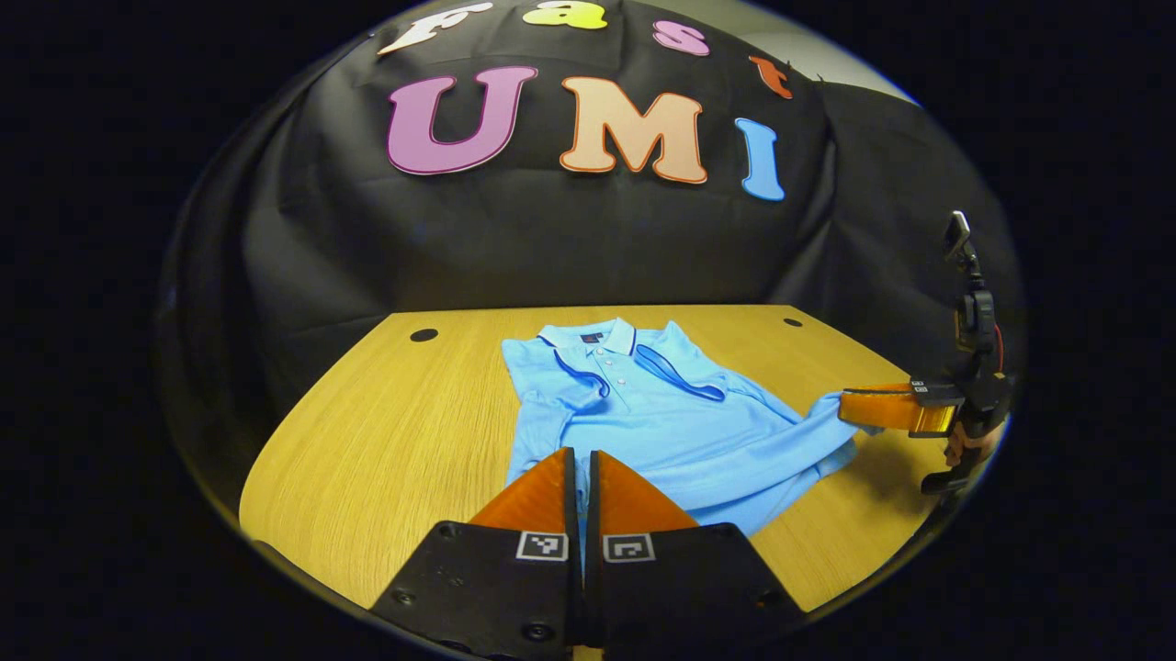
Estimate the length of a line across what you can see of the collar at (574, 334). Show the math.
Actual size ≈ 15.7 cm
Endpoints: (538, 334), (635, 336)
Apparent size = √((635 - 538)² + (336 - 334)²) = 97 px
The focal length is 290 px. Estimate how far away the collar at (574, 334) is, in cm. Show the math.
Depth = focal length · actual size / apparent size = 290 · 15.7 / 97 = 46.9 cm
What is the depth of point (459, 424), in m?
0.280
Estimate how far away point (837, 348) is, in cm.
46.3
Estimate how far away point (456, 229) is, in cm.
49.6
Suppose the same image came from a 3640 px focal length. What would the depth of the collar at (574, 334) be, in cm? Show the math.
Depth = focal length · actual size / apparent size = 3640 · 15.7 / 97 = 589.2 cm
